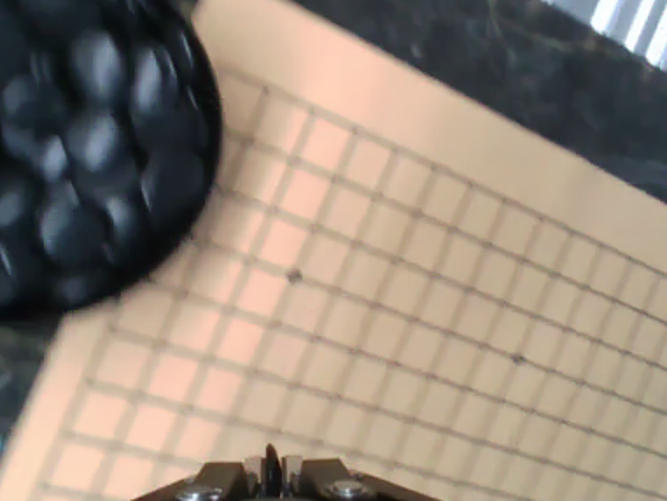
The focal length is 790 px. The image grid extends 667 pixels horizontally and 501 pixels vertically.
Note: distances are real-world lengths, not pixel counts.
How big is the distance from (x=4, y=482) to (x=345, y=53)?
0.741ft

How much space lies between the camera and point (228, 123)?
0.322m

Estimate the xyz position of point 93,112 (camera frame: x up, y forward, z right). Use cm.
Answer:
(4.5, 25.8, -7.9)

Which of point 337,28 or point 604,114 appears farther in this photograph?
point 604,114

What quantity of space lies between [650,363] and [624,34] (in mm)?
181

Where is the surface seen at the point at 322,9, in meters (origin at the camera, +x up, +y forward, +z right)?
(0.100, 0.330, -0.004)

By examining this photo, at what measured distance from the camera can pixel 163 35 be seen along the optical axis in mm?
260

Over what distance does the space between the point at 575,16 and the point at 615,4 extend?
25 millimetres

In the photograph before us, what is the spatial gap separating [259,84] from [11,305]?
0.135m

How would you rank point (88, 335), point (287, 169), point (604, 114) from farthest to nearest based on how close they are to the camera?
point (604, 114) → point (287, 169) → point (88, 335)

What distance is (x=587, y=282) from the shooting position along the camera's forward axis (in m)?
0.422

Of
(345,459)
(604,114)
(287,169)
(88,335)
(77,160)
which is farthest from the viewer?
(604,114)

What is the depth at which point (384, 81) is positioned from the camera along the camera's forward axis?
34.8cm

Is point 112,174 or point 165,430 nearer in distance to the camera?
point 112,174

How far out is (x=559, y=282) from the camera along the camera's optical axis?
1.359 ft

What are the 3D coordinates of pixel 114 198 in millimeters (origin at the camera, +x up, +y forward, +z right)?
(18, 265, -74)

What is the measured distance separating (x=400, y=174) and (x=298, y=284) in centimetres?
6.8

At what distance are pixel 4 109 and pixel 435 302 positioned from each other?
0.217m

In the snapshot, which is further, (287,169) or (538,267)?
(538,267)

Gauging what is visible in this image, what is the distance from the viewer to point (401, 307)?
37.6cm

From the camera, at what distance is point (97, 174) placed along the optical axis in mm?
262

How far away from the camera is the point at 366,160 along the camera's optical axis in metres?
0.352

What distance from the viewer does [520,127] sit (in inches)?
15.14
